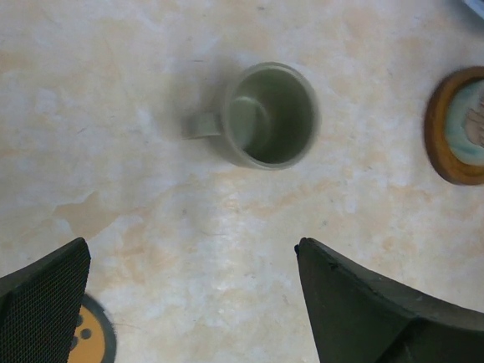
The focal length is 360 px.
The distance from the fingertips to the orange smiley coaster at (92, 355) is 15.4 centimeters.
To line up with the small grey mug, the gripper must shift right.
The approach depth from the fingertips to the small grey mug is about 13.6 centimeters.
